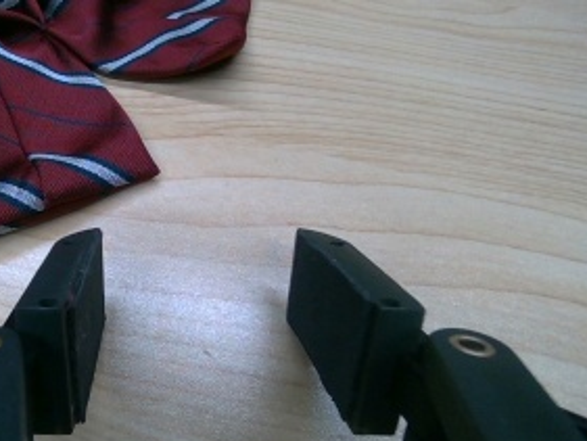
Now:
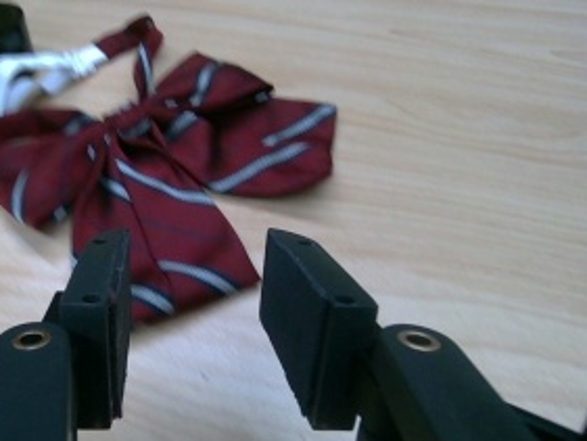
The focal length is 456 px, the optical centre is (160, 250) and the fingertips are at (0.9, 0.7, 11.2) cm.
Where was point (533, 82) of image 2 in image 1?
out of view
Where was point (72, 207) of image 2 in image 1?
out of view
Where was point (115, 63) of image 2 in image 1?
out of view
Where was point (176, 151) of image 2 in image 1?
[58, 26]
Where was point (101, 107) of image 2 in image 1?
out of view
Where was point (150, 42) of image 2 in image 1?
out of view
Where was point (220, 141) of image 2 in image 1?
[113, 16]
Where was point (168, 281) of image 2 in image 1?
[38, 173]
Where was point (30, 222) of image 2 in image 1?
out of view
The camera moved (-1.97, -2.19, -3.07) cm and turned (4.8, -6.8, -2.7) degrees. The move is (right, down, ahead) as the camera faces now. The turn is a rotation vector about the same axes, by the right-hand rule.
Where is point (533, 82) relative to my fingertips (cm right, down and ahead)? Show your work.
Same point in image 1: out of view, so can't triangulate
Depth by eye ~ 21.4 cm
Right of the camera ~ 17.7 cm
Down from the camera ~ -8.0 cm
Offset = (right, down, depth) - fingertips = (17.7, -8.0, 21.4) - (0.9, 0.7, 11.2) = (16.8, -8.7, 10.2) cm
Would closing now pinch that exact spot? no
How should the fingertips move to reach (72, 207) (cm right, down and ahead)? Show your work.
Same point in image 1: out of view, so can't triangulate
Depth by eye ~ 18.0 cm
Right of the camera = (x - centre x) * depth / focal length = (72 - 160) * 18.0 / 456 = -3.5 cm
Down from the camera = (y - centre y) * depth / focal length = (207 - 250) * 18.0 / 456 = -1.7 cm
Offset = (right, down, depth) - fingertips = (-3.5, -1.7, 18.0) - (0.9, 0.7, 11.2) = (-4.4, -2.4, 6.8) cm
Would closing now pinch that exact spot? no
